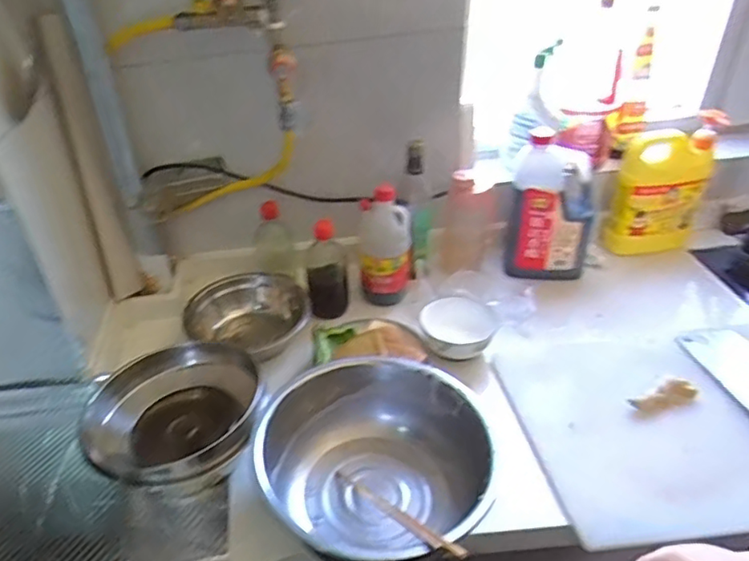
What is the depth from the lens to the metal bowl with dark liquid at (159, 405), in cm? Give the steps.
Edge pixels: (82, 412), (256, 411)
True span across the line of sight: about 24.7 cm
Span in the image = sqrt((256 - 82)^2 + (412 - 411)^2) = 174 px
Focal length: about 580 px
Distance = focal length * true span / span in the image = 580 * 24.7 / 174 = 82.3 cm
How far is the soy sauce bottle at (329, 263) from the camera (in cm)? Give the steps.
Edge pixels: (323, 218), (329, 320)
True span across the line of sight: about 18.7 cm
Span in the image = sqrt((329 - 323)^2 + (320 - 218)^2) = 102 px
Distance = focal length * true span / span in the image = 580 * 18.7 / 102 = 106.3 cm
